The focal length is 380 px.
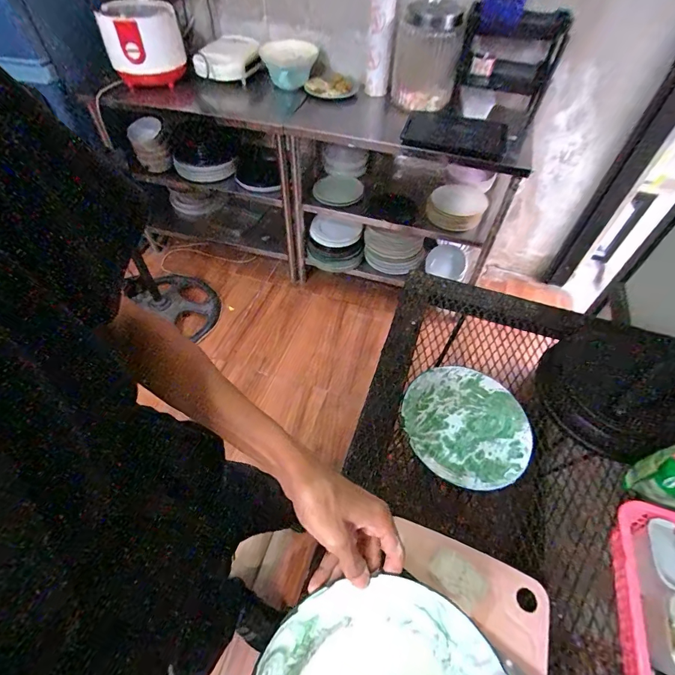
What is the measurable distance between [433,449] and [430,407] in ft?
0.256

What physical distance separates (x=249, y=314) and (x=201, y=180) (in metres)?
0.625

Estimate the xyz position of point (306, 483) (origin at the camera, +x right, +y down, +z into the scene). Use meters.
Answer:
(-0.027, 0.128, 0.330)

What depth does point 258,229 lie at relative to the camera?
176.9 cm

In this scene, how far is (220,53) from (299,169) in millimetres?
517

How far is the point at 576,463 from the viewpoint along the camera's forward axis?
0.623m

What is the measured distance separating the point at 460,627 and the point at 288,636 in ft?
0.476

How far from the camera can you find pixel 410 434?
609 mm

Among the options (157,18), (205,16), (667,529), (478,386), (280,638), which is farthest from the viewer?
(205,16)

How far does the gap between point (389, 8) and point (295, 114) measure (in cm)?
45.8

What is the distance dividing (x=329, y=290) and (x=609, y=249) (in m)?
1.679

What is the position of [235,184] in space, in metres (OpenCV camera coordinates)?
(-0.442, -0.667, 1.642)

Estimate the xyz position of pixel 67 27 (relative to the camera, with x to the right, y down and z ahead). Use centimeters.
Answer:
(-96.2, -110.3, 134.4)

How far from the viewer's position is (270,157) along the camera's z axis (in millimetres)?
1493

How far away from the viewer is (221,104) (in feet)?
4.773

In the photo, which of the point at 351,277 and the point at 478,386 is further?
the point at 351,277

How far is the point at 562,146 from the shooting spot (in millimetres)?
1506

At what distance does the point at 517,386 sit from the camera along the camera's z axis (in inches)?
28.07

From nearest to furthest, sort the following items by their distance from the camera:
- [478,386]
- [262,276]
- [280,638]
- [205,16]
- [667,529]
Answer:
1. [280,638]
2. [667,529]
3. [478,386]
4. [205,16]
5. [262,276]

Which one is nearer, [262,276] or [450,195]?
[450,195]

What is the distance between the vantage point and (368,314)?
172.0 centimetres

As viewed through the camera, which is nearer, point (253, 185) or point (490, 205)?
point (490, 205)

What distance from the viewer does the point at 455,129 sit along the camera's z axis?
1.303 metres
